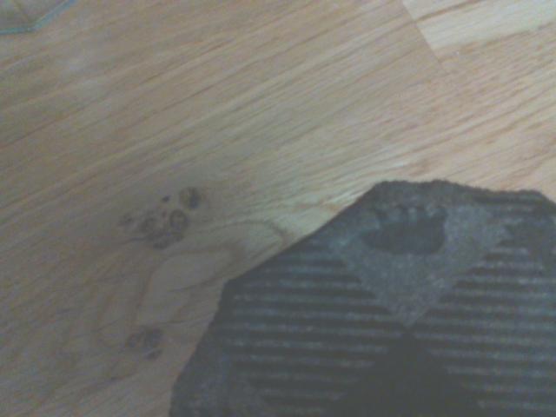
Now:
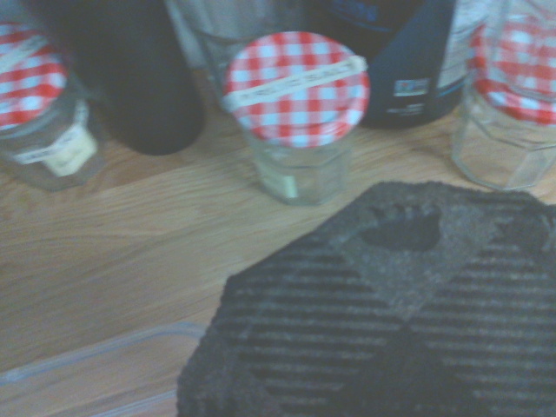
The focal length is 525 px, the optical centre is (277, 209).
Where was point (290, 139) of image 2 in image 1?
out of view
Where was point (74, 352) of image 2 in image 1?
out of view
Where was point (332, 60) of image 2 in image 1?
out of view
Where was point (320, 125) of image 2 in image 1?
out of view
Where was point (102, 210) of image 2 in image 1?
out of view
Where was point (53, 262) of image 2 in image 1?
out of view
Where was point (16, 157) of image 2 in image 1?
out of view
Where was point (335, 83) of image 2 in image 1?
out of view
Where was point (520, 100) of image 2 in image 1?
out of view
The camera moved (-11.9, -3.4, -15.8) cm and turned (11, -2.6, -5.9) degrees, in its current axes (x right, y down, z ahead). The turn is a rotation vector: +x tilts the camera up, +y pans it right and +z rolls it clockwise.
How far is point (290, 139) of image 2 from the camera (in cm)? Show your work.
Match in image 1: out of view, so can't triangulate
Depth ≈ 27.7 cm
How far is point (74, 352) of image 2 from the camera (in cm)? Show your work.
Match in image 1: out of view, so can't triangulate
Depth ≈ 33.0 cm
